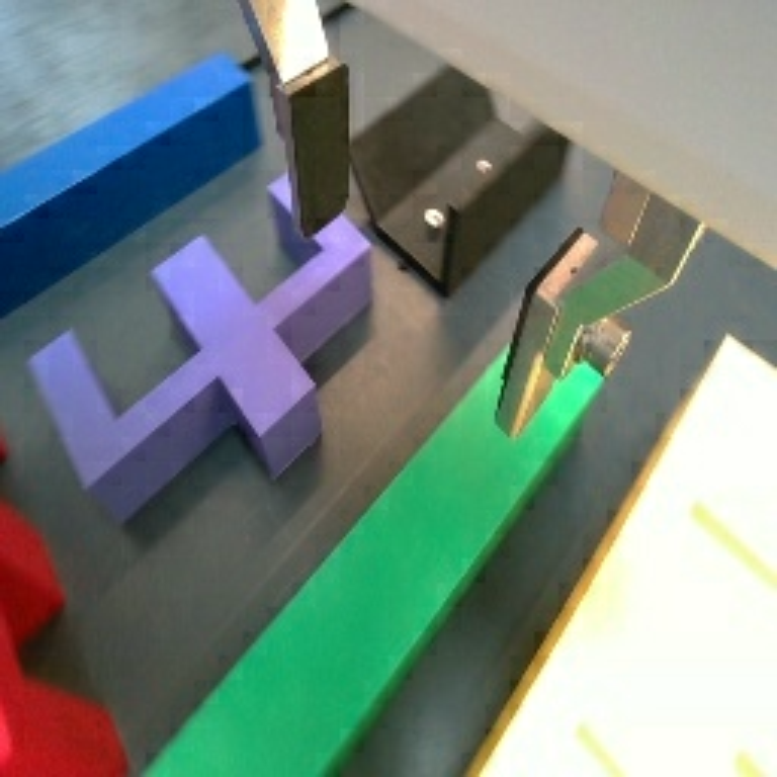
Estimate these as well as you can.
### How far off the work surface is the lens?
It's 8.0 in up.

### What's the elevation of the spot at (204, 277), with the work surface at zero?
Its height is 1.2 in.

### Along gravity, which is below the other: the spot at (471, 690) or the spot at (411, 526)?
It's the spot at (471, 690).

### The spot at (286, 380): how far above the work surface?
Its height is 1.2 in.

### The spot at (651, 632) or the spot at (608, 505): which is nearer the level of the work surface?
The spot at (608, 505) is lower.

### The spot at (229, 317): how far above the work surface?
It's 1.2 in up.

